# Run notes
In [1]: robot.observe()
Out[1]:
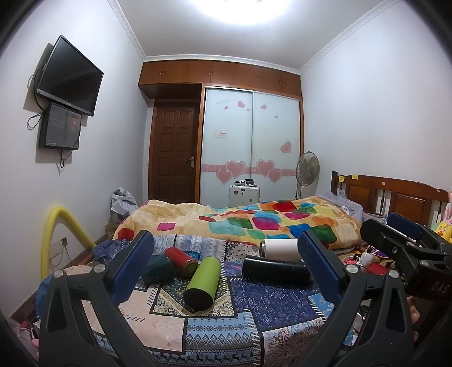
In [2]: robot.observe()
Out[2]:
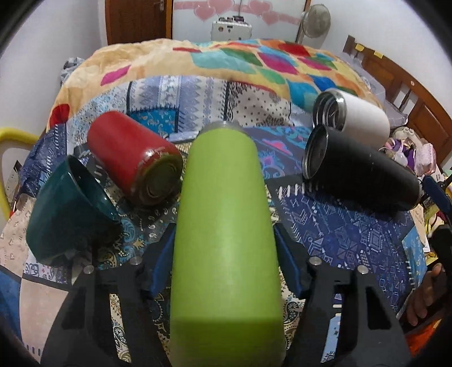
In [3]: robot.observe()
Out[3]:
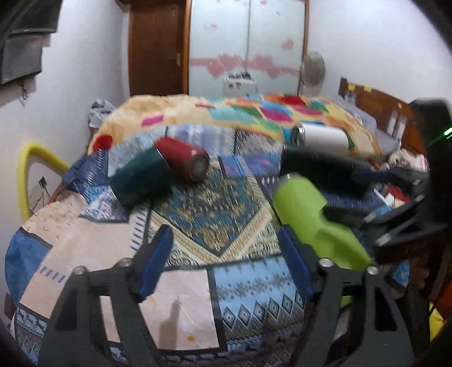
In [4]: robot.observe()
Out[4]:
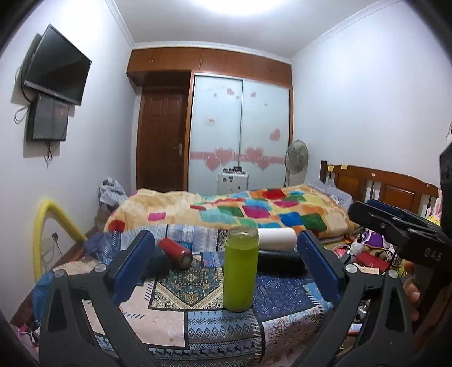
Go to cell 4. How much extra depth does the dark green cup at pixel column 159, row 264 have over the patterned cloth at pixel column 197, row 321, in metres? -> 0.13 metres
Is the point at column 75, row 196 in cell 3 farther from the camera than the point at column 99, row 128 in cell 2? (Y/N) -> Y
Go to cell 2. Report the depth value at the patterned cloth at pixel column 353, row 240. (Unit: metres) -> 0.14 metres
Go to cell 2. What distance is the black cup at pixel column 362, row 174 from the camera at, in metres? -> 0.14 metres
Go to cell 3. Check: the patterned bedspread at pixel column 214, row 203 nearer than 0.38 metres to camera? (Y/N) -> Y
